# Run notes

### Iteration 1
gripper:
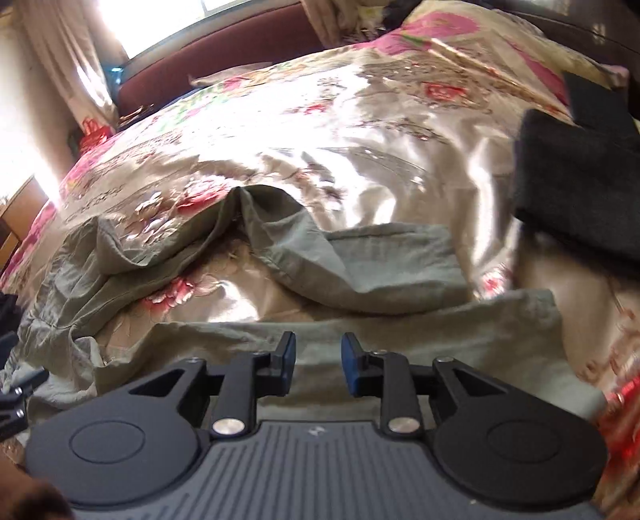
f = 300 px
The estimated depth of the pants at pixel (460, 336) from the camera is 17.6 cm.
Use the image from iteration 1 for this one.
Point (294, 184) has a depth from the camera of 35.5 cm.
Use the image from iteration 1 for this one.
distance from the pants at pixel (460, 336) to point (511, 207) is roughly 15.8 cm

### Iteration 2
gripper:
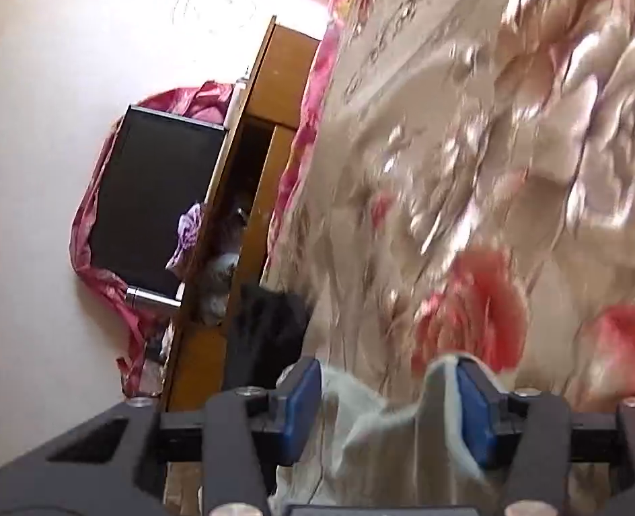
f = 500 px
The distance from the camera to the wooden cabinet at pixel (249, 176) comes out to 151.9 cm.
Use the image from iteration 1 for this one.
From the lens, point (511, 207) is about 24.3 cm away.
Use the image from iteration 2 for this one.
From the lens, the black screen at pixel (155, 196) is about 168.3 cm away.
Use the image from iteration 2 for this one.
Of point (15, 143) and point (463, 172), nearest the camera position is point (463, 172).
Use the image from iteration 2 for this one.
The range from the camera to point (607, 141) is 15.3 cm.
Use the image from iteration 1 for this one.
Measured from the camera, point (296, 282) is 23.8 cm away.
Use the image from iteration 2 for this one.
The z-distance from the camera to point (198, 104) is 181.2 cm.
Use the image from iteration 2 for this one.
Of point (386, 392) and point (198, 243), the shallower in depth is point (386, 392).
